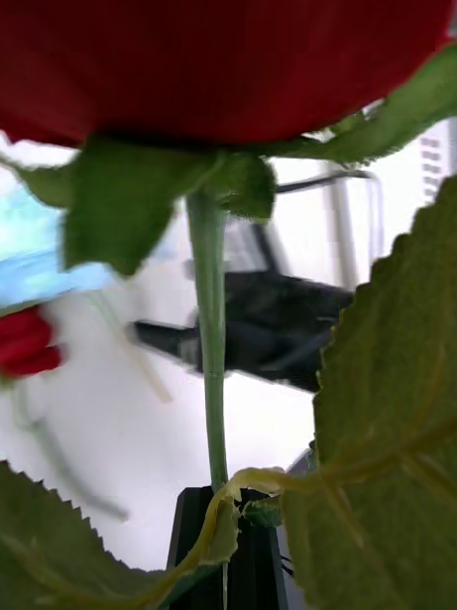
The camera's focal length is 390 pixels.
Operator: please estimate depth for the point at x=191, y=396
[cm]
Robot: 49.5
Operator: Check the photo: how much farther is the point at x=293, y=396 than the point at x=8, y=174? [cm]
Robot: 31.1
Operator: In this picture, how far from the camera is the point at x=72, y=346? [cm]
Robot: 38.6
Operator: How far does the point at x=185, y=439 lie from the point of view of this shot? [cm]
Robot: 49.5
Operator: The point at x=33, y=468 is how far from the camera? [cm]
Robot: 36.9
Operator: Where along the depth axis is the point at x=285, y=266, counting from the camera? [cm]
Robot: 60.3
